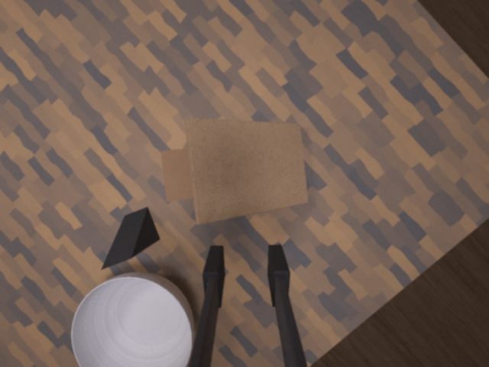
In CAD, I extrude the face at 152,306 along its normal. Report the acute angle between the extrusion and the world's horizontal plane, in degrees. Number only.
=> 90
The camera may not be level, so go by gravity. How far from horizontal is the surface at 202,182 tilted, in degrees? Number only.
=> 28
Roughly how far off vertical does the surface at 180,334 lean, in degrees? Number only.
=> 56
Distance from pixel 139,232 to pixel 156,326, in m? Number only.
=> 0.176
